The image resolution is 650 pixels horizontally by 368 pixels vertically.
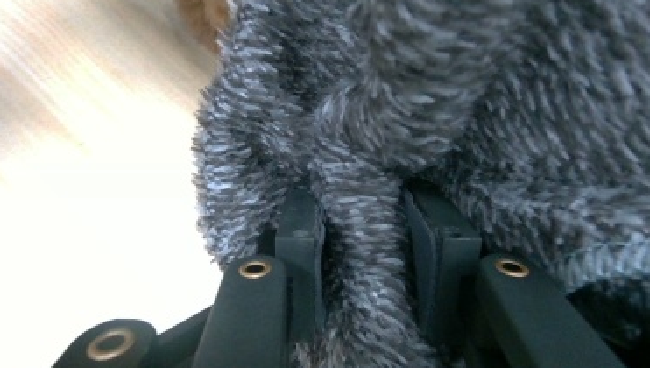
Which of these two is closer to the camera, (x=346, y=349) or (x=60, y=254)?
(x=346, y=349)

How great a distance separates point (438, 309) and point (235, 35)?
0.262ft

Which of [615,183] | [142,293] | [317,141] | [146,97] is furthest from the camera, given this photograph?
[146,97]

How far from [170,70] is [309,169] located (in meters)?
0.090

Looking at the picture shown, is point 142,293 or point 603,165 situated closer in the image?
point 603,165

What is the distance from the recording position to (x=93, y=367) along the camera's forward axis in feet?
0.174

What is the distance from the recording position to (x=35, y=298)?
5.05 inches

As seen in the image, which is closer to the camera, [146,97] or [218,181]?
[218,181]

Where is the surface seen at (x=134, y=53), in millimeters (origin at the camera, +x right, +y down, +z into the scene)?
(-78, -54, 156)

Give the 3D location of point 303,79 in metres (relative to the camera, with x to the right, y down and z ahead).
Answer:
(-0.006, -0.028, 0.100)

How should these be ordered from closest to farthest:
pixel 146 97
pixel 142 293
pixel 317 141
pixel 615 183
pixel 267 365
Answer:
pixel 267 365
pixel 615 183
pixel 317 141
pixel 142 293
pixel 146 97

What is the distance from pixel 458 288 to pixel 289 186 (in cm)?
4.8

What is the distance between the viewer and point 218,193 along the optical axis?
10.1 cm

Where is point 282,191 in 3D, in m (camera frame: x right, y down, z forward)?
(-0.011, 0.002, 0.101)

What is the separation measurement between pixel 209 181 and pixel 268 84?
30mm

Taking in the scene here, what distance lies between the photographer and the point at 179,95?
15.1cm

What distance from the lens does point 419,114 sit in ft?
0.268

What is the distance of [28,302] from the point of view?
5.04 inches

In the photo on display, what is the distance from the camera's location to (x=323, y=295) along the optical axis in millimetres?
93

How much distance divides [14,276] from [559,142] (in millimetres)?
168

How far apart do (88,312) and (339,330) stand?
92mm

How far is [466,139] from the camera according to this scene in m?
0.089

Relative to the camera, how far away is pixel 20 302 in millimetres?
128
